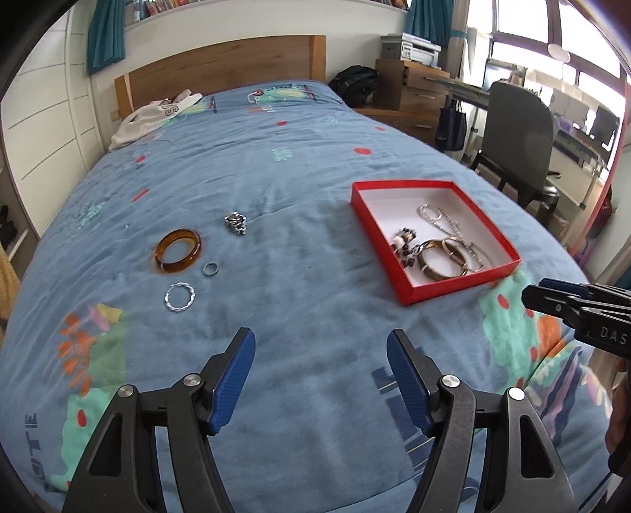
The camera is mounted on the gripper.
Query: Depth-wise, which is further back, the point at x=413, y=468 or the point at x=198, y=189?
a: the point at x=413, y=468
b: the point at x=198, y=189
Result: b
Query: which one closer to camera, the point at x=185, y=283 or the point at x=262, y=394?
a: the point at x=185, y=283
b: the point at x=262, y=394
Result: b
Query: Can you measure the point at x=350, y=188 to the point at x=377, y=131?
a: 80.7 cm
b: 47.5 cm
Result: b
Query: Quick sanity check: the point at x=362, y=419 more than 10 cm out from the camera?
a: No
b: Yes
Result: b
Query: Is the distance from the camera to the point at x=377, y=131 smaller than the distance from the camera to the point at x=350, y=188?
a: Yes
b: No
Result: b
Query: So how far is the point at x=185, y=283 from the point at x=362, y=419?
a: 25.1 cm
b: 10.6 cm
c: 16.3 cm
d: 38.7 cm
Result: a
